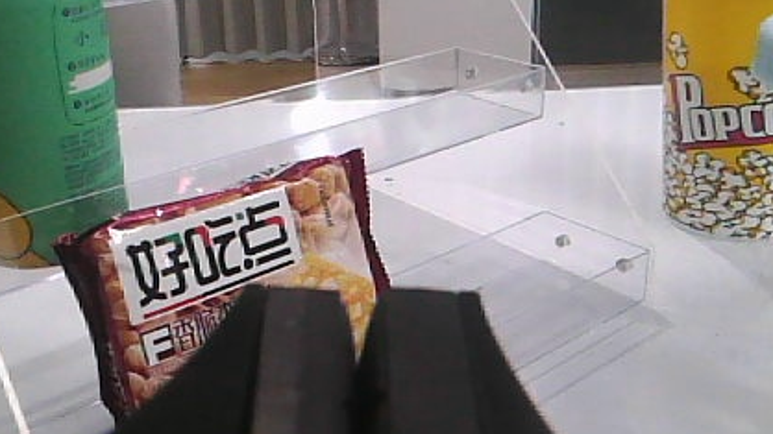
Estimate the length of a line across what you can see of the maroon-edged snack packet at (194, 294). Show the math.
Real size ~ 13.0 cm
Edge pixels: (87, 324), (373, 244)
Apparent size = sqrt((373 - 87)**2 + (324 - 244)**2) = 297 px
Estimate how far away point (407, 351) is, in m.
0.098
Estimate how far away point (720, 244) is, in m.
0.587
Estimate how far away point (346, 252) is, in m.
0.403
